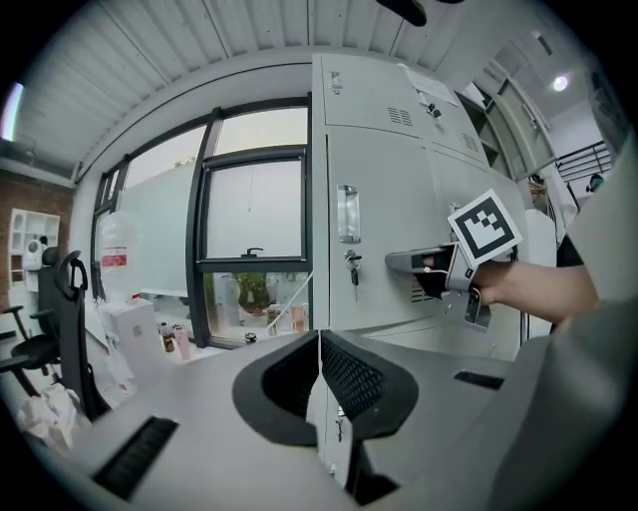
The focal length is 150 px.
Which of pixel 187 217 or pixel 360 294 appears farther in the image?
pixel 187 217

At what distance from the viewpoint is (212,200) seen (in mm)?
1032

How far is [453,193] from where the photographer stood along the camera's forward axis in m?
0.296

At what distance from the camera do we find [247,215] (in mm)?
1028

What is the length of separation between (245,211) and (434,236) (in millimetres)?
1125

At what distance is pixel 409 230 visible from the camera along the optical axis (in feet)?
0.962

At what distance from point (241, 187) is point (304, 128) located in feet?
2.379

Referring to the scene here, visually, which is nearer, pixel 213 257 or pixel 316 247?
pixel 316 247

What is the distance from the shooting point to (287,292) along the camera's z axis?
1.078 metres

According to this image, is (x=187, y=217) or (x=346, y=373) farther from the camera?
(x=187, y=217)

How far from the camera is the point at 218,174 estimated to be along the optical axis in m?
1.027

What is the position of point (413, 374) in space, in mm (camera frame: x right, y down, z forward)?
(41, 51, 49)

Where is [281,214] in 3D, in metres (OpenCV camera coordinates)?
(-0.257, -0.309, 1.027)

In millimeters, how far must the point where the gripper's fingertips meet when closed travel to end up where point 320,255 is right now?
188

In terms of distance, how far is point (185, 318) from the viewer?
3.252 ft

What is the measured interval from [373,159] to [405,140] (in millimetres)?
125

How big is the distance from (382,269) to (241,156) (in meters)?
1.298

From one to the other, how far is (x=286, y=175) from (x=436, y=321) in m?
1.179

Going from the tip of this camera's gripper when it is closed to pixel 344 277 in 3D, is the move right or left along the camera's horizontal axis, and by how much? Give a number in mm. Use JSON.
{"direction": "right", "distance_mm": 44}

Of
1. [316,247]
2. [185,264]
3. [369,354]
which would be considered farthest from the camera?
[185,264]

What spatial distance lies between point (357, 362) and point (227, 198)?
4.297 feet

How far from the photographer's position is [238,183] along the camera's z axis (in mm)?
1026

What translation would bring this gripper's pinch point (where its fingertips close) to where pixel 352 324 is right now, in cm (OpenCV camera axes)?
(6.3, 8.4, 18.0)

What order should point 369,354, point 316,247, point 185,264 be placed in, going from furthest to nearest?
point 185,264 → point 316,247 → point 369,354

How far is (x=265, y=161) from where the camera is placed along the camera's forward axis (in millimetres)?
1019

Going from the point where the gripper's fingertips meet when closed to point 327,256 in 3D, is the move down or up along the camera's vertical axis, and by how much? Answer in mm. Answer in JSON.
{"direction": "up", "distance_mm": 55}

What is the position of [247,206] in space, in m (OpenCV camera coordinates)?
(-0.520, -0.384, 1.027)
